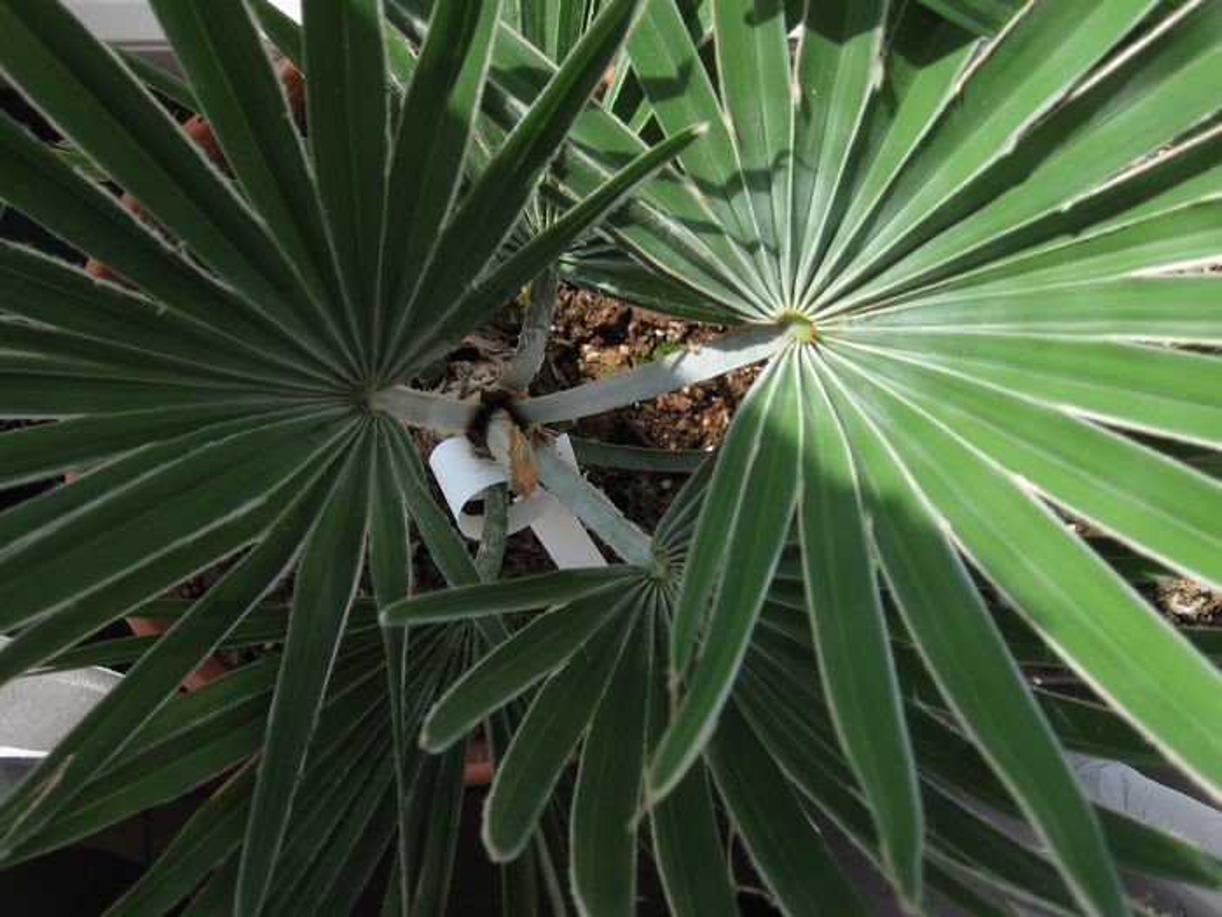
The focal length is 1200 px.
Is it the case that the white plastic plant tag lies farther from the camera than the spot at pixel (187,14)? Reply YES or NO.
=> YES
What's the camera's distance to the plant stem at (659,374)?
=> 412 millimetres
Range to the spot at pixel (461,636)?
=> 442 millimetres
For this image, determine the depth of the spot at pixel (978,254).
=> 367 millimetres
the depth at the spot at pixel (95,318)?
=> 360 millimetres
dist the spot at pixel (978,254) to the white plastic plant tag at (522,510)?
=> 197 millimetres
